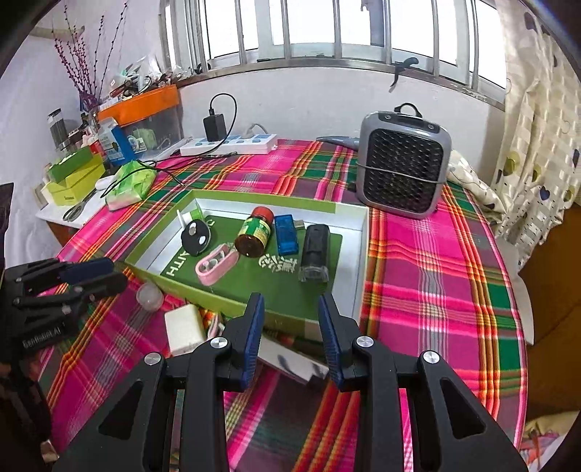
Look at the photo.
For my depth test, please say which of the surface at (327, 399) and the surface at (399, 203) is the farther object. surface at (399, 203)
Can you tell me whether the surface at (240, 226) or the surface at (398, 299) is closer to the camera? surface at (398, 299)
Could you estimate how far the surface at (338, 95) is from the camera in cm? Digits only. 50.4
Is the surface at (191, 328) farther from the camera than the surface at (454, 168), or is it the other way around? surface at (454, 168)
What is the true 3D distance from the surface at (327, 399) to the surface at (398, 299) in cm? Digits only. 11.2
Measure how far the surface at (191, 328) and the surface at (338, 95) are from each other. Report lengths in cm. Digits only. 62.4
